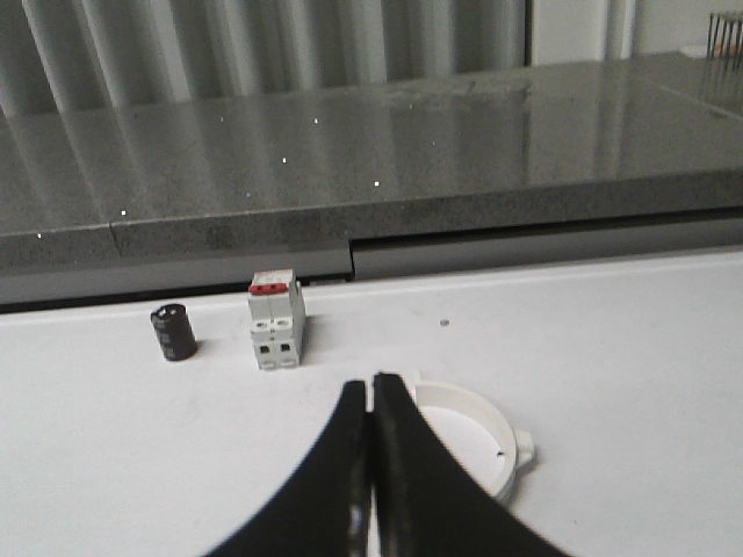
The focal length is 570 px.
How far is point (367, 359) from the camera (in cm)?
49.3
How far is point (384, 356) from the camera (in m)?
0.49
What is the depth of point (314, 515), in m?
0.07
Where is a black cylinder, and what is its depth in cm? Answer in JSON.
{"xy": [168, 319], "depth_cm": 49.7}
